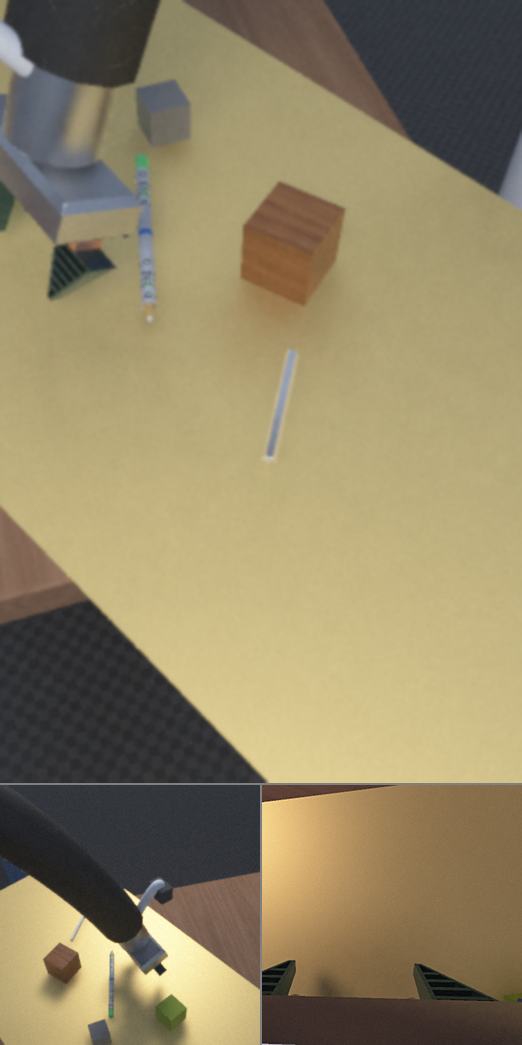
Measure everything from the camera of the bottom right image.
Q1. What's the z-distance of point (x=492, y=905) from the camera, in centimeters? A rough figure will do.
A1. 16 centimeters.

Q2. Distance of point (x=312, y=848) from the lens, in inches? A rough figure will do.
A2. 6 inches.

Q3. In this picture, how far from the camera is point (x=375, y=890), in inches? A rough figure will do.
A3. 6 inches.

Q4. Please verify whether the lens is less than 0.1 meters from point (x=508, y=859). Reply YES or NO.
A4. NO.

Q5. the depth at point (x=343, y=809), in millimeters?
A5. 150 millimeters.

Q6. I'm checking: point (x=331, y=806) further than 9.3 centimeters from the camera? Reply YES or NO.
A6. YES.

